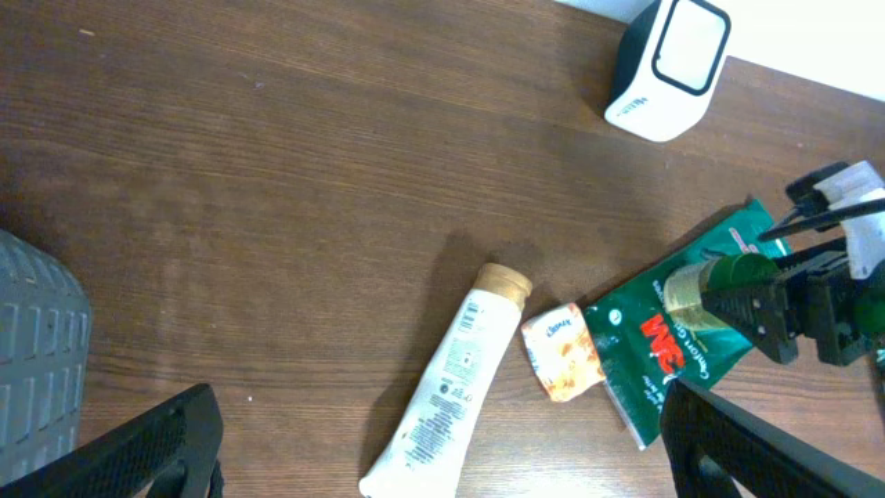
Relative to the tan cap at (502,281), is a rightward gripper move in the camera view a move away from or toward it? toward
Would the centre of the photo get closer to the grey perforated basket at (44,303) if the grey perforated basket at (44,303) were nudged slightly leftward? no
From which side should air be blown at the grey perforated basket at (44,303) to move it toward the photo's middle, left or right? left
